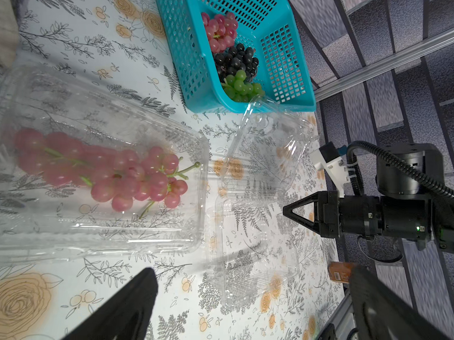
Still short of the container located at <28, 220> after the jaws advance 40 millimetres straight ahead? Yes
Relative to where the hand is now, is the container located at <28, 220> left or right? Left
